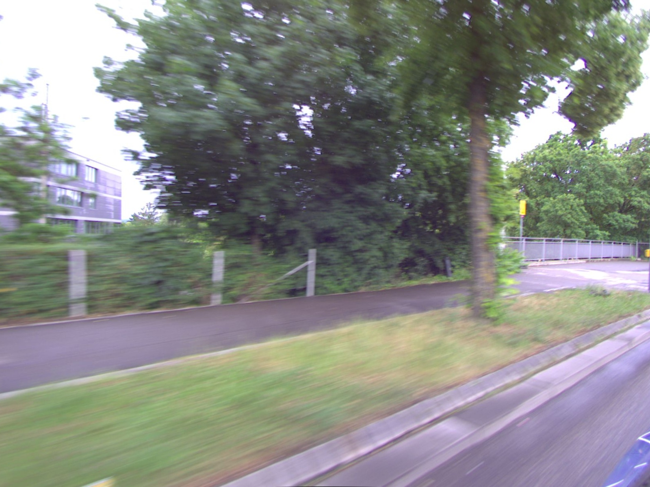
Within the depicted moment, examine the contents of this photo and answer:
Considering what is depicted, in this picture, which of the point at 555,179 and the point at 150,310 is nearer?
the point at 150,310

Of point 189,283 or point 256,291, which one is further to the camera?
point 256,291

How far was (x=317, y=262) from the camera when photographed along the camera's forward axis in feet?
36.7

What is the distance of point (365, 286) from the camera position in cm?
1076

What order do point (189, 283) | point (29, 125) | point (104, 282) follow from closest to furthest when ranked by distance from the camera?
point (104, 282)
point (189, 283)
point (29, 125)

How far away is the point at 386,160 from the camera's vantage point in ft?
33.7

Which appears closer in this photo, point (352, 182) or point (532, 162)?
point (352, 182)

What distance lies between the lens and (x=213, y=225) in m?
10.6

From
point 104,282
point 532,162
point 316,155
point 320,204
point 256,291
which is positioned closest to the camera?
point 104,282

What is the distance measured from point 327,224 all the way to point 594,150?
33.9 m

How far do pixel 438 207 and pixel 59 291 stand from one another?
1114 cm

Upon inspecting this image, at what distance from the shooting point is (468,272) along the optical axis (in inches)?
263

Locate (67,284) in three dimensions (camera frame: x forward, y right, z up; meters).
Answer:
(6.92, -4.39, -0.67)

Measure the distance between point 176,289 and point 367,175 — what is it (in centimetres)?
540

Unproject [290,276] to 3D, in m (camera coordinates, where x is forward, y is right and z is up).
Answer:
(10.84, -0.93, -0.86)

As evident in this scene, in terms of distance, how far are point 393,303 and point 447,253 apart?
6.56m

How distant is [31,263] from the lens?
6567 millimetres

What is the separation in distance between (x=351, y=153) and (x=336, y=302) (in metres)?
3.37

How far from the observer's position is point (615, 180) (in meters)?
34.7

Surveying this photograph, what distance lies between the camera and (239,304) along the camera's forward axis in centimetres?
821

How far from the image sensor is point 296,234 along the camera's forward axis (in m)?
10.5

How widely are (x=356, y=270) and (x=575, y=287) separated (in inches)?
248

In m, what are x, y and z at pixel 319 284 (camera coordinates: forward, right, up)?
(10.51, -0.14, -1.04)
